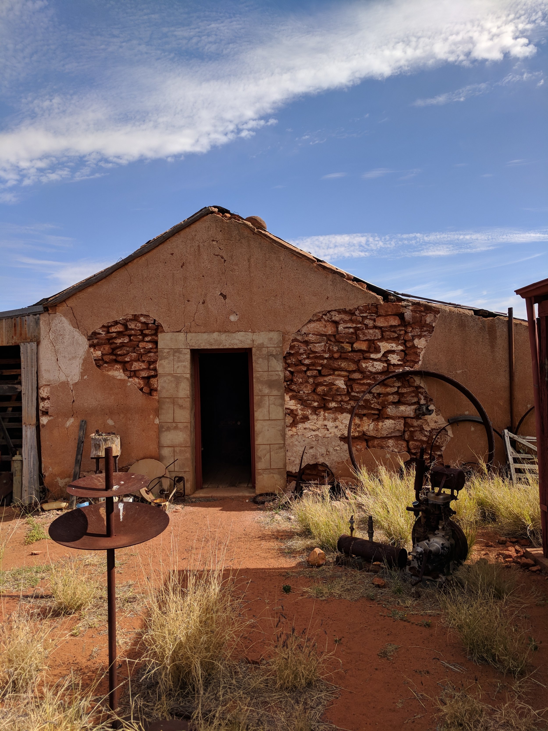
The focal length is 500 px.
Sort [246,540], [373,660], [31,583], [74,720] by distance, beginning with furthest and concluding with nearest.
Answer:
[246,540], [31,583], [373,660], [74,720]

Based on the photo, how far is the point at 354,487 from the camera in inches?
298

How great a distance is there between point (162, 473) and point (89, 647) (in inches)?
167

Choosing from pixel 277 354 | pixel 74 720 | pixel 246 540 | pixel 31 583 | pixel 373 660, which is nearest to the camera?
pixel 74 720

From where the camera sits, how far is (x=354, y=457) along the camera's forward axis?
308 inches

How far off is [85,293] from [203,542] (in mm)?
4485

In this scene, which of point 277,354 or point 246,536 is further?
point 277,354

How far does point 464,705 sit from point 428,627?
3.48 feet

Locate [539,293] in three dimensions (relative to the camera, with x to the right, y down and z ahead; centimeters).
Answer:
(236, -64, 446)

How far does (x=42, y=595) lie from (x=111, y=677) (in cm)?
210

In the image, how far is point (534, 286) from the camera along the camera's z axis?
4496mm

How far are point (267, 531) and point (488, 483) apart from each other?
296cm

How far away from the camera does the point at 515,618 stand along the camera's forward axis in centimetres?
379

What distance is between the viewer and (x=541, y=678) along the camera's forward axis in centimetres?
311

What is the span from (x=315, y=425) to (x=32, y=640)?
509 cm

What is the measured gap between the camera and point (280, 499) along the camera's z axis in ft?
24.9

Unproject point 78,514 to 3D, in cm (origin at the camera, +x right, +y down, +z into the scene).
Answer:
(-114, 87, 291)

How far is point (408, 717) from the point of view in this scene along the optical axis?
9.25ft

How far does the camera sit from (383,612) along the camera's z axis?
4.05 metres

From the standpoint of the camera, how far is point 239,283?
7.91 meters

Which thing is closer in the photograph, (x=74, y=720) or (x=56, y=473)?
(x=74, y=720)

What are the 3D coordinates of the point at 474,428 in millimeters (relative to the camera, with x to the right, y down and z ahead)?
(3146, 989, 7883)

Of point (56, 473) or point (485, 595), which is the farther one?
point (56, 473)
